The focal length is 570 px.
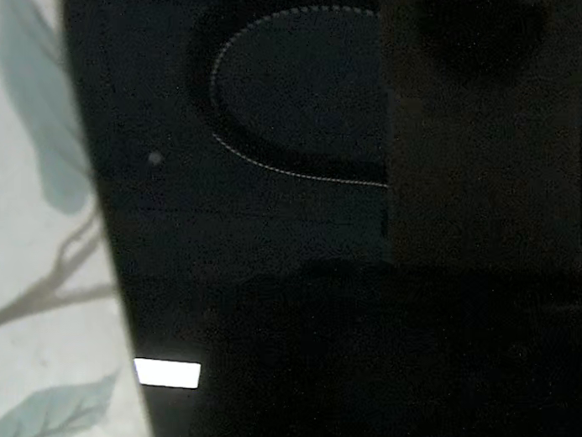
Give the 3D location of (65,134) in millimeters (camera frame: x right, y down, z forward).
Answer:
(-28, -10, 86)

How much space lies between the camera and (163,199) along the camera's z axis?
8.5 centimetres

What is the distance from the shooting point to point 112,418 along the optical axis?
9.8cm

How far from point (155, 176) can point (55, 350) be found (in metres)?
0.03

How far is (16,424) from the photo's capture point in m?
0.10

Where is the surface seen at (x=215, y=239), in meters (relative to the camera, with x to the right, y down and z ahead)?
(-0.009, 0.003, 0.085)

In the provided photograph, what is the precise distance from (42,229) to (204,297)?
0.91 inches

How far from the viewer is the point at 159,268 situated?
0.288ft

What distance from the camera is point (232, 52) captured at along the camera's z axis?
0.08m

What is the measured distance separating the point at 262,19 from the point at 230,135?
0.01 m

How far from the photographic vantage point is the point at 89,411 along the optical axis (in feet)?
0.32

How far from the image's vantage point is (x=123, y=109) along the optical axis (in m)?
0.08

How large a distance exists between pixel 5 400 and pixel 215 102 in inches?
2.24

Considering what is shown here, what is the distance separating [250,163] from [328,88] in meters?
0.01

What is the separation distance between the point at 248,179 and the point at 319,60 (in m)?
0.02

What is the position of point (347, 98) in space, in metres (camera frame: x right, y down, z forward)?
(0.008, -0.014, 0.075)

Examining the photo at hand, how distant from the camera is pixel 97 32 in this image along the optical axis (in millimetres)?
81

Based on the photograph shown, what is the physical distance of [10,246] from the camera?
0.09 meters
